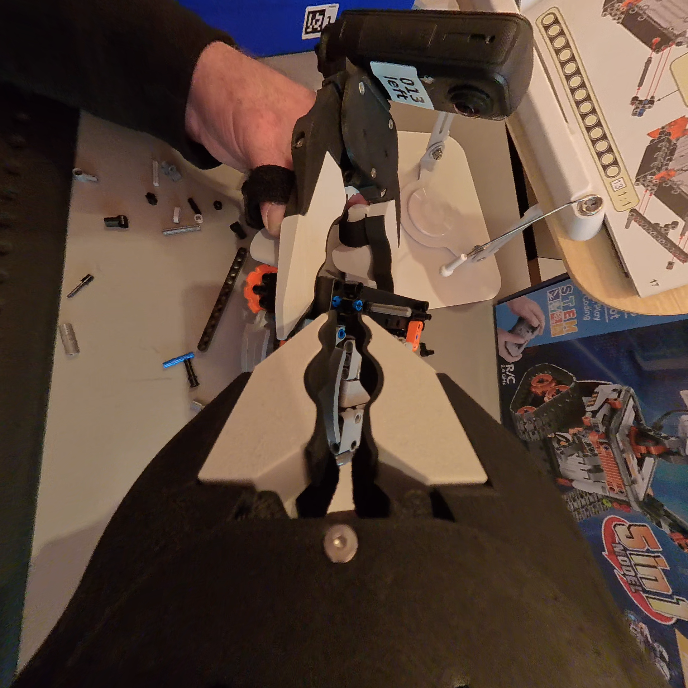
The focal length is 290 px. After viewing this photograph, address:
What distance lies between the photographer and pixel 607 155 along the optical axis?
164 mm

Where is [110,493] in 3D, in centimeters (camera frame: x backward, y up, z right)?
(-21.7, -11.2, -17.6)

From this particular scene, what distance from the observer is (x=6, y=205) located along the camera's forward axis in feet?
0.70

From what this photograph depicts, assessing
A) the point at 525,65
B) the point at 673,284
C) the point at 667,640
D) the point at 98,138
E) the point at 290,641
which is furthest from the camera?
the point at 98,138

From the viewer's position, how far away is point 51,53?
180mm

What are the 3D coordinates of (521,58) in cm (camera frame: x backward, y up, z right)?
(-13.0, 12.9, 8.0)

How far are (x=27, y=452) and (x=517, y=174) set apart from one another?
609 millimetres

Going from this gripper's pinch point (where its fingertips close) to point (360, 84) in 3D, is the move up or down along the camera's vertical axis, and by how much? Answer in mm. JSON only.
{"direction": "up", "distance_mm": 132}

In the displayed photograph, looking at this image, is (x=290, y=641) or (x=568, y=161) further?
(x=568, y=161)

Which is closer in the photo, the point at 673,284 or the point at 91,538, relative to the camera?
the point at 673,284

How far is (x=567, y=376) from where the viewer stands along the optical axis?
0.27 m

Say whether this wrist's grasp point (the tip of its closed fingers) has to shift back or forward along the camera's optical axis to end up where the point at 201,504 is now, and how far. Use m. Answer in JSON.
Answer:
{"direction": "back", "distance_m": 0.094}

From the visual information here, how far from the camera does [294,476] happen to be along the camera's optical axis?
2.70 inches

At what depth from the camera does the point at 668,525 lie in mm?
196

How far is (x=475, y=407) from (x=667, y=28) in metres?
0.23

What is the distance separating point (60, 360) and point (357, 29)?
0.30 m

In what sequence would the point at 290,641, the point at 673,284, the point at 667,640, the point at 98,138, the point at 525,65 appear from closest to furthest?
the point at 290,641 < the point at 525,65 < the point at 673,284 < the point at 667,640 < the point at 98,138

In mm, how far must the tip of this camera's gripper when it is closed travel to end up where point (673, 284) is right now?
182

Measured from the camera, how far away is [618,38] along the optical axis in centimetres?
15.7

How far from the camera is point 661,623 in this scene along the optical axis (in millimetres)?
196

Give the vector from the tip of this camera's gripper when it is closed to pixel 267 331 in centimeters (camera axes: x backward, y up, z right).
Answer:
(-3.4, -0.7, -5.0)

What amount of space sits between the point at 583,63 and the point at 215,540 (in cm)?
27.4

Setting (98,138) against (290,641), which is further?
(98,138)

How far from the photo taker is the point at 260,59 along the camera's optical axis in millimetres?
322

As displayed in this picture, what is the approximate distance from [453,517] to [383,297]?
5.30 inches

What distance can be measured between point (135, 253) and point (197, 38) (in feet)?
0.53

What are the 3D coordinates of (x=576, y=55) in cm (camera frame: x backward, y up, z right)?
(-16.4, 16.4, 13.2)
